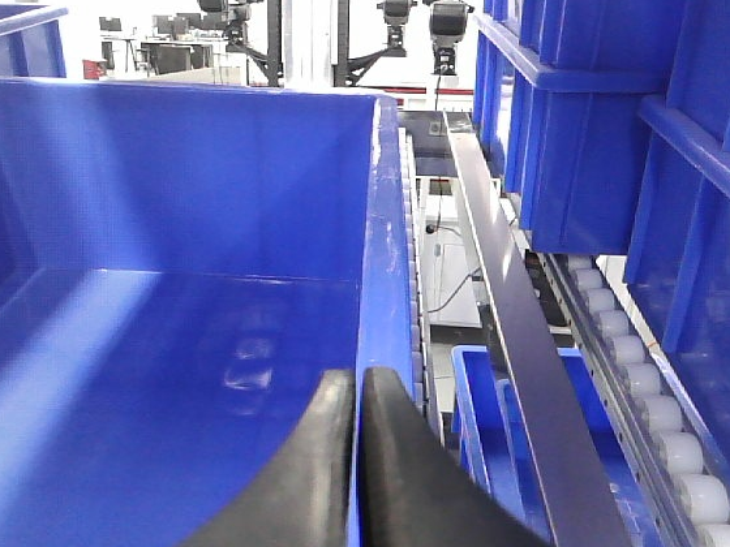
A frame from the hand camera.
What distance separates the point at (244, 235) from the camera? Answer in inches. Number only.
22.2

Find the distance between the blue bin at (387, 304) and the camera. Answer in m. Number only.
0.240

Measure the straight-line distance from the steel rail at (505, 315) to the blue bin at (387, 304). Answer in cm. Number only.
27.0

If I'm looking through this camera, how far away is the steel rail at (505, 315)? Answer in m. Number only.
0.490

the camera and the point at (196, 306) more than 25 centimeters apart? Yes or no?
yes

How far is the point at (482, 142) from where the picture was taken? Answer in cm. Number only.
90.9

